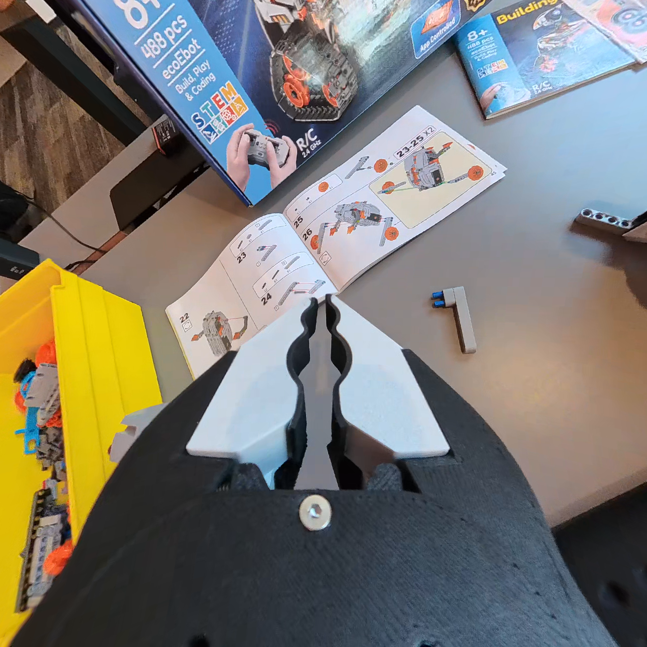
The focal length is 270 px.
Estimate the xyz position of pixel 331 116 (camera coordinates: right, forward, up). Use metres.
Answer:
(0.008, 0.274, 0.209)

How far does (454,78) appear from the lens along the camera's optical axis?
283 mm

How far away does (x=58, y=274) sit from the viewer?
0.890 ft

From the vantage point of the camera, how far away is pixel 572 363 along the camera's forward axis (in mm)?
194

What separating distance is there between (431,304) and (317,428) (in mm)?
147

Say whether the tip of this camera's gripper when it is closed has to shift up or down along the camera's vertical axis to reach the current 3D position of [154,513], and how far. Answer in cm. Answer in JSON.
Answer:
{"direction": "down", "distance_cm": 5.2}

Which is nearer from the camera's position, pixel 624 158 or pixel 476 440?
pixel 476 440

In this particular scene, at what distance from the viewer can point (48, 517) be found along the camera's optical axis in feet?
0.921

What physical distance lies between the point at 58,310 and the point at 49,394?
0.466 ft

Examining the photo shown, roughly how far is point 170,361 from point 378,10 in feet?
1.298

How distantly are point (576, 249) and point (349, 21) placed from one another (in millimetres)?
269

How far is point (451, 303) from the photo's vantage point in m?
0.225

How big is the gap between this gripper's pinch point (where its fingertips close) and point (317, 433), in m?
0.142

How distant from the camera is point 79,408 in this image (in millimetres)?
213

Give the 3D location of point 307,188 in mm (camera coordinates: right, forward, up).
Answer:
(-17, 300, 149)

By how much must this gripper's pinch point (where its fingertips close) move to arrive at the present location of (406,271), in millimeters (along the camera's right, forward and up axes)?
(77, 97, 34)

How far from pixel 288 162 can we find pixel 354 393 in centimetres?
28.5

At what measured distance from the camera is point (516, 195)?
0.770ft

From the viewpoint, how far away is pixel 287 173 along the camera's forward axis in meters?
0.293

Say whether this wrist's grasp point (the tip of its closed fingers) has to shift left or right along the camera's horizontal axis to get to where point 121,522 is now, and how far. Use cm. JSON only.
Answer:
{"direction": "left", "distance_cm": 3.8}

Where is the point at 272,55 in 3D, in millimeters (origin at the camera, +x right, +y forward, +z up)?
(-43, 232, 229)

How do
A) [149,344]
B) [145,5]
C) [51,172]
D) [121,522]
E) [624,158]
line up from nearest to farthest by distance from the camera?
[121,522], [145,5], [624,158], [149,344], [51,172]

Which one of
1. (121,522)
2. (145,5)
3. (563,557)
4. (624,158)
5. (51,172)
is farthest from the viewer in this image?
(51,172)

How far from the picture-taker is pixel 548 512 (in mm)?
179

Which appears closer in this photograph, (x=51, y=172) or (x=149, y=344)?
(x=149, y=344)

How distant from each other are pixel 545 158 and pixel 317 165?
218mm
